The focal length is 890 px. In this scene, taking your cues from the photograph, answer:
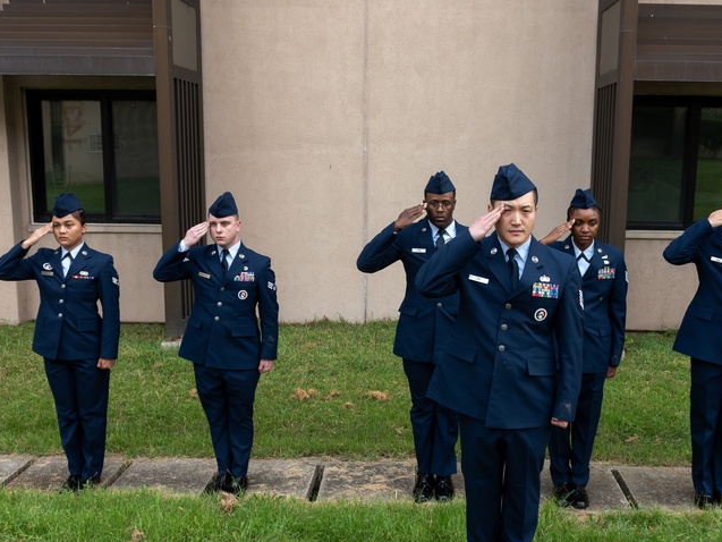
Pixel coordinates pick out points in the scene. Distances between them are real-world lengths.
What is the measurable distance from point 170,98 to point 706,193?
608 centimetres

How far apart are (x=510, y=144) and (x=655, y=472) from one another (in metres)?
4.90

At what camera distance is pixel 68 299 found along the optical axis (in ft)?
18.8

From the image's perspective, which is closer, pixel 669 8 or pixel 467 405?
pixel 467 405

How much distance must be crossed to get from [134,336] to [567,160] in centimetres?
525

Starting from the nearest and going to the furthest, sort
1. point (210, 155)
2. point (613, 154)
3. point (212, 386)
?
point (212, 386), point (613, 154), point (210, 155)

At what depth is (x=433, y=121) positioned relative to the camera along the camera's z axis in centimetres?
1005

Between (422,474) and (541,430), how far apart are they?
73.5 inches

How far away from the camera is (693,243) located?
5.40 meters

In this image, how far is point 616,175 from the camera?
28.1ft

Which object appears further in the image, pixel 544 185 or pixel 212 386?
pixel 544 185

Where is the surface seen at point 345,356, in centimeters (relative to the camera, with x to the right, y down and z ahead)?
(-16, 86, 886)

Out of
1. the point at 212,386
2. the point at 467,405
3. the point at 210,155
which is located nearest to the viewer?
the point at 467,405

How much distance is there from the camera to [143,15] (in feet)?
31.7

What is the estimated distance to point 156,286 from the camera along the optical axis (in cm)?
1044

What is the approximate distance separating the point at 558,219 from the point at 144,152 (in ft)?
16.0

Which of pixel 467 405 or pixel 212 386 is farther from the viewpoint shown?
pixel 212 386

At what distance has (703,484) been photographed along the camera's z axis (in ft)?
17.9

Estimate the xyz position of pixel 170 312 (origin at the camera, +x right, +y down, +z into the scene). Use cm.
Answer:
(-199, 44, 938)

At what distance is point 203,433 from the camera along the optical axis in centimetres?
682

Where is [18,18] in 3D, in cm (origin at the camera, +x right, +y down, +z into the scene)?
(-364, -268, 972)

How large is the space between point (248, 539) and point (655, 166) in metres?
7.22

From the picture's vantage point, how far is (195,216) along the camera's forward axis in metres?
9.48
